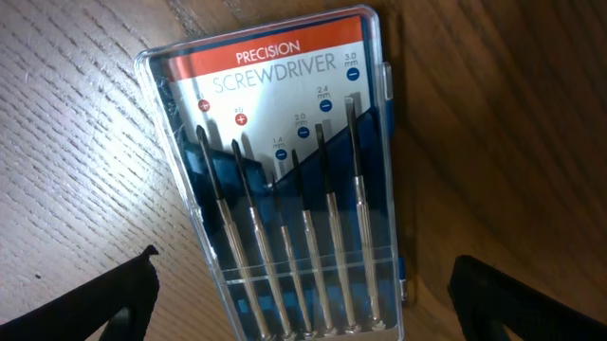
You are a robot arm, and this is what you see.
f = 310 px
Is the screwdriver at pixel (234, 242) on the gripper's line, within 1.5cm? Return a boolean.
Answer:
False
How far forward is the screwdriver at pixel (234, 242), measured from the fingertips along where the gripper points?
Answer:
Approximately 3.0cm.
